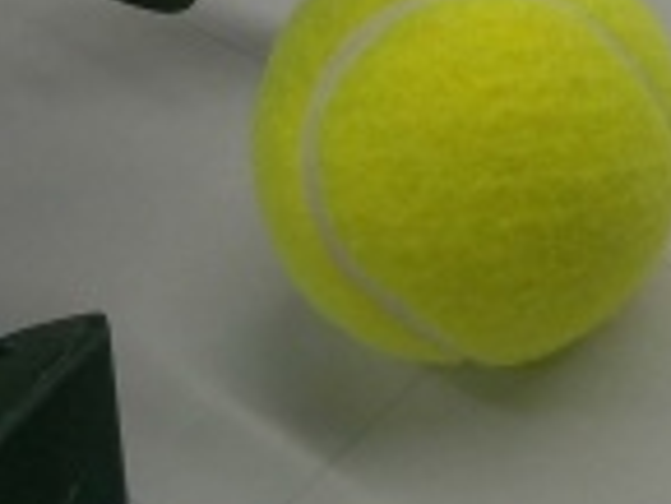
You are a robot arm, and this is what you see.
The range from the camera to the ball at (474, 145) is 0.125 metres.
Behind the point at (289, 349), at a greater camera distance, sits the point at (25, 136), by 0.062 metres.
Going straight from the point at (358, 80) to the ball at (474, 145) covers 0.018 metres.
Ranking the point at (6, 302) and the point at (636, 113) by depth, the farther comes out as the point at (6, 302).
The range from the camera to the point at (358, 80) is 0.131 metres.
